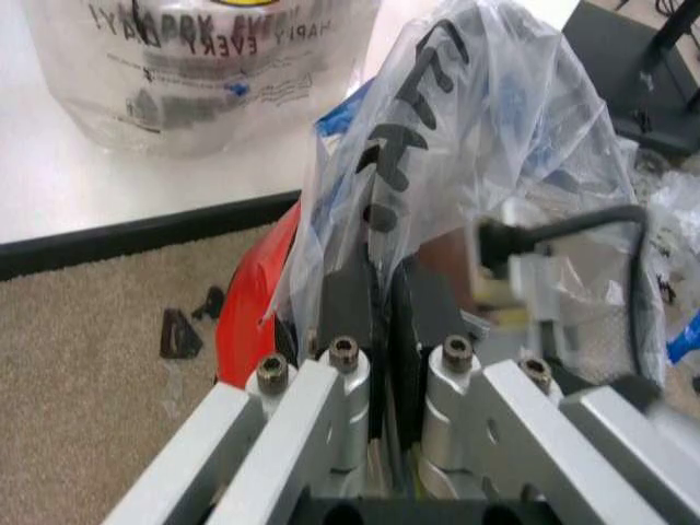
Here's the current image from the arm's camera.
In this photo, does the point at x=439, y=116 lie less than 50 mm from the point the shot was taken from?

no

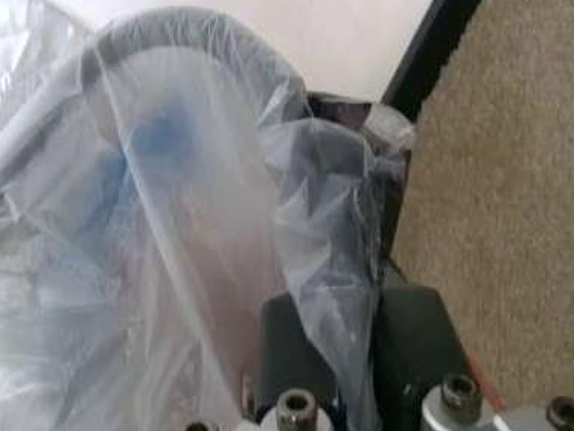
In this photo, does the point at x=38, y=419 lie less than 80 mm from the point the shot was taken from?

no

